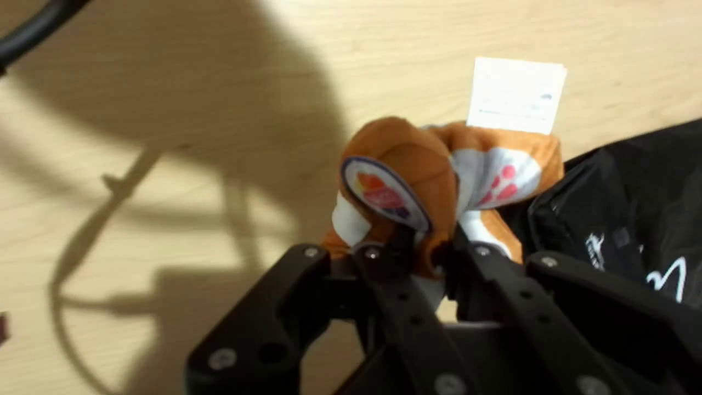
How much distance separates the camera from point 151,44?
9.01 inches

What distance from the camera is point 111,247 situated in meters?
0.243

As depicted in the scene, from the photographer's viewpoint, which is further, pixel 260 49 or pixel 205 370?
pixel 260 49

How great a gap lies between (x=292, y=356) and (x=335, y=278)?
0.029 metres

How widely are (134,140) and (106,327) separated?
4.65 inches

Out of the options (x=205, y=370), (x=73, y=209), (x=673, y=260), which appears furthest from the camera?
(x=673, y=260)

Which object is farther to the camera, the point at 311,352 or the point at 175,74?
the point at 175,74

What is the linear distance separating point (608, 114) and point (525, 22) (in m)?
0.121

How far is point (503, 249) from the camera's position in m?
0.142

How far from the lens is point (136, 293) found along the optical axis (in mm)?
253

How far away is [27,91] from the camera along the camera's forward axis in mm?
214

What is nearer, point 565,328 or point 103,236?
point 565,328

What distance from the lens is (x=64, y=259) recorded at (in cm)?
23.6

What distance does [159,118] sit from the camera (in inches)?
9.37

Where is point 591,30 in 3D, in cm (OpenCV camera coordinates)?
(19.6, -13.8, 33.1)

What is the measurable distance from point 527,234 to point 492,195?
0.201 metres

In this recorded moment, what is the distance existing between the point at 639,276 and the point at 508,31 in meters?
0.268

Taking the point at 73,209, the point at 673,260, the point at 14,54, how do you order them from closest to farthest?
the point at 14,54 < the point at 73,209 < the point at 673,260

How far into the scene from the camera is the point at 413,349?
7.9 centimetres

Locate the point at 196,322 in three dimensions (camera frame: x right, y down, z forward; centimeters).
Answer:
(-10.5, 8.3, 26.9)

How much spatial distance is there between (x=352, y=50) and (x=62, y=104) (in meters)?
0.172

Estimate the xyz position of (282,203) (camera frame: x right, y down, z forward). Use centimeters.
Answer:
(-4.8, 0.3, 27.3)

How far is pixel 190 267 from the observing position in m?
0.261
